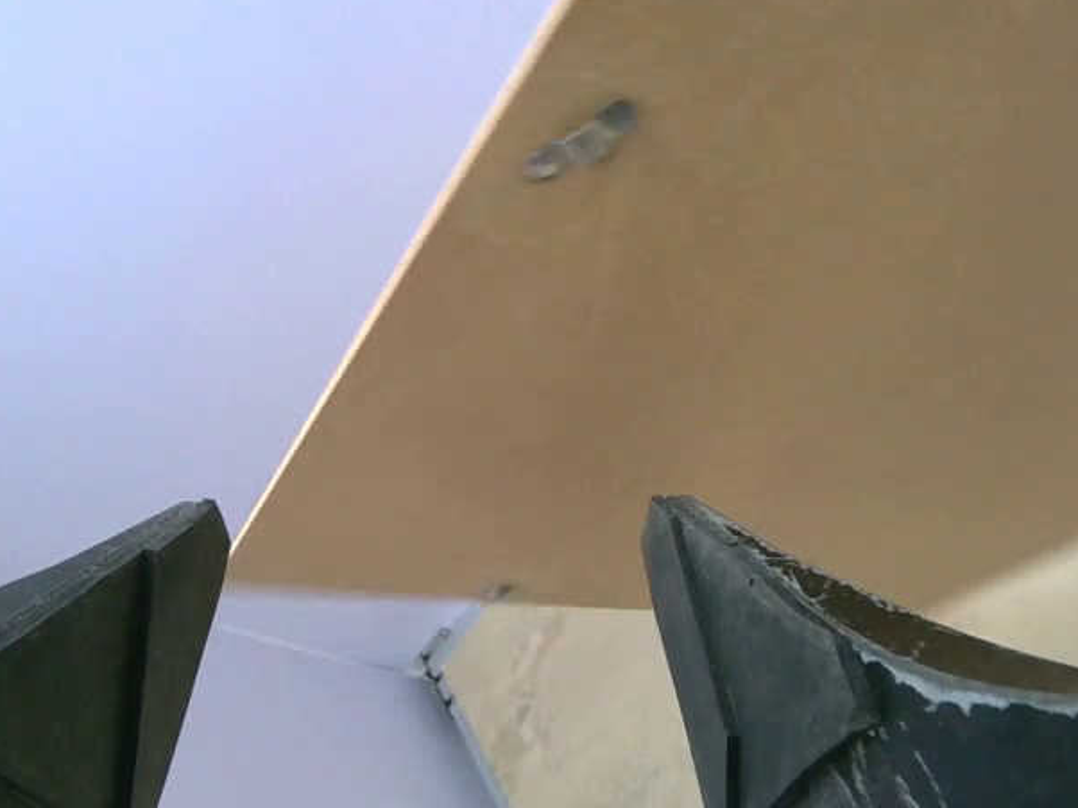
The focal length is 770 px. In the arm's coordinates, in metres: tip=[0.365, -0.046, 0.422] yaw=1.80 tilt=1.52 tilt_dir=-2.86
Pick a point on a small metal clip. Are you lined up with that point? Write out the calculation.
Small metal clip: at (595, 137)
Spot straight below the gripper: (1075, 794)
Gap right in the image ~ 0.055 m, ignoring height (the point only appears left of the landing spot because of the viewpoint)
Gap up in the image ~ 0.055 m
Image right, in the arm's axes = (cos(yaw), sin(yaw)) = (cos(1.80), sin(1.80)) = (-0.227, 0.974)
Image up, in the arm's axes = (-sin(yaw), cos(yaw)) = (-0.974, -0.227)
Move = gap right * image right + gap up * image up = 0.055 * (-0.227, 0.974) + 0.055 * (-0.974, -0.227) = (-0.066, 0.041) m
Target = tip + move = (0.365, -0.046) + (-0.066, 0.041) = (0.299, -0.005) m
Distance to move = sqrt((-0.066)**2 + 0.041**2) = 0.078 m
Lined up (within 0.02 m)? 0.078 >= 0.02, so no
